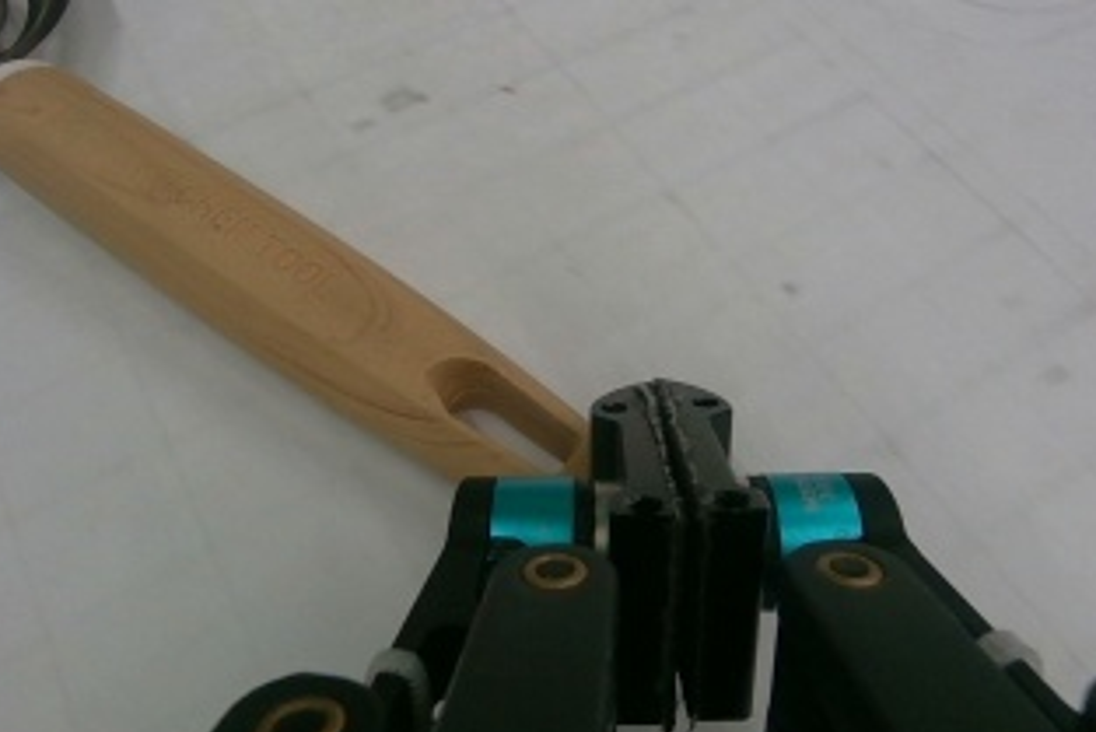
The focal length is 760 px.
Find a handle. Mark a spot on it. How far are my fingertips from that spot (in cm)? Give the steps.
Where the fingertips would meet: at (633, 464), depth ~ 11.2 cm
Handle: at (267, 274), depth ~ 10.8 cm
Forward = object depth - fingertip depth = 10.8 - 11.2 = -0.4 cm
Right of the fingertips ~ -5.2 cm
Down from the fingertips ~ -2.7 cm
Total distance = sqrt(forward**2 + right**2 + down**2) = sqrt((-0.4)**2 + (-5.2)**2 + (-2.7)**2) = 5.9 cm
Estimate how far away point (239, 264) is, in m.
0.11
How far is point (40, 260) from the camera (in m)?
0.13
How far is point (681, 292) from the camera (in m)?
0.13
